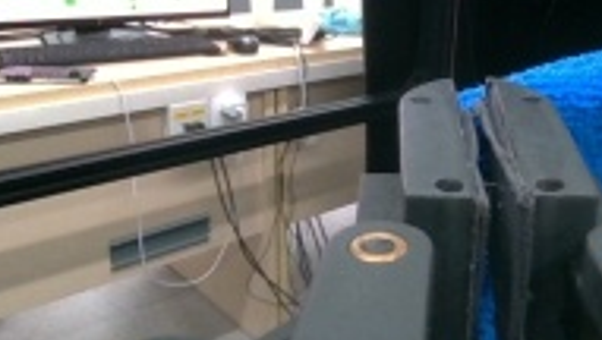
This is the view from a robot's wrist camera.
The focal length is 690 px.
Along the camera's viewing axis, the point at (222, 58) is 148.2 centimetres out.
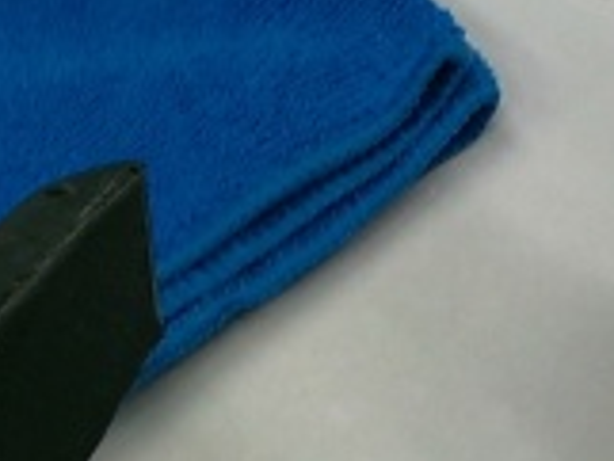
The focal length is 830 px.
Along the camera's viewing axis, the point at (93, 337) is 8.5 centimetres out.
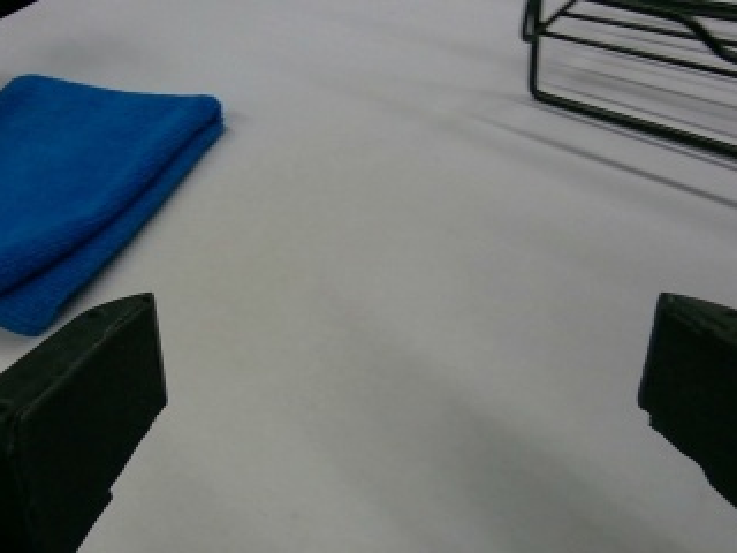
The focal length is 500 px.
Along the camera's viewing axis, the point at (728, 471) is 7.7 centimetres out.
